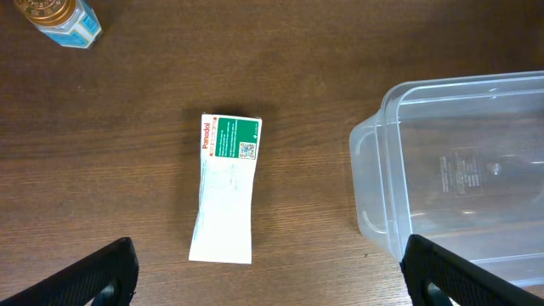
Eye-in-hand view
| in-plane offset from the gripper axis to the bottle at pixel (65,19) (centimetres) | left by 16.5 and up by 7.2 |
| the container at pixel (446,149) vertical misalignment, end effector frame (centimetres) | down by 4.5 |
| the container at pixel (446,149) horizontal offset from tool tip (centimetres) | right by 17.5 |
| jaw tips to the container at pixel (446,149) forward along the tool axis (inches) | 7.1 |
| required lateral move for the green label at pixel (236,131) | left |
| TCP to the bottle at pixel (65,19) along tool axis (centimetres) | 17.0 |
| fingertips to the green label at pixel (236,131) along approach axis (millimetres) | 146 |
